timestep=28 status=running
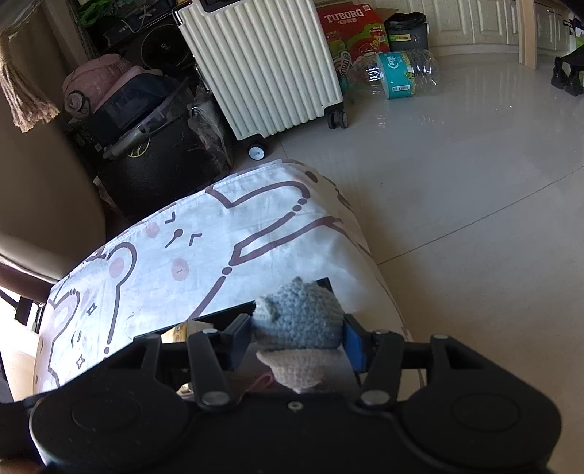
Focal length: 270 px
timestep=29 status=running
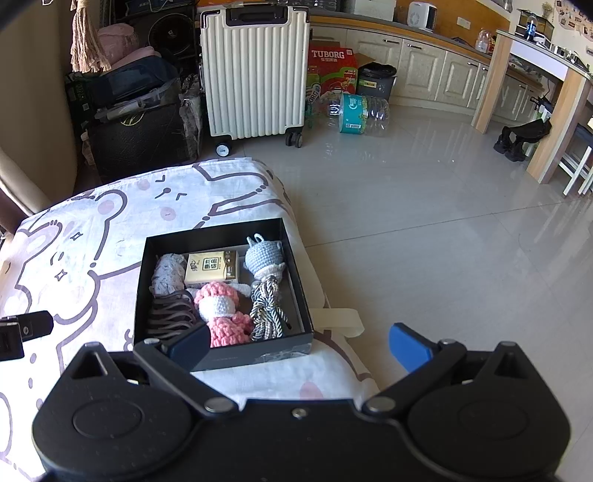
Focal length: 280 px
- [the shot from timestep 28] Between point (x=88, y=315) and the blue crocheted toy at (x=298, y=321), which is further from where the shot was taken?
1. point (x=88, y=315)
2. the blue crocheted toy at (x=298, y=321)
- 1
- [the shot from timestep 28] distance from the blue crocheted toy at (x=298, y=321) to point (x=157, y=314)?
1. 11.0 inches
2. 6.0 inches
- 1
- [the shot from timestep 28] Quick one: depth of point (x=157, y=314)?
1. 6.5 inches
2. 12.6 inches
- 2
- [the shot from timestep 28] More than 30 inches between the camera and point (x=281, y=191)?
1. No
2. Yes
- 1
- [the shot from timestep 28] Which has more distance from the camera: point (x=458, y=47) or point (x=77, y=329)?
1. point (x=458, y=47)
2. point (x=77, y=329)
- 1
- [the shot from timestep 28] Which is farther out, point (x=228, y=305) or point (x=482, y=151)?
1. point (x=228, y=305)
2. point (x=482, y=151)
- 2
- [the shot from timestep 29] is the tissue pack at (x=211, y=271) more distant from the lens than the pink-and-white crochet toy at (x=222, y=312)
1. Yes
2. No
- 1
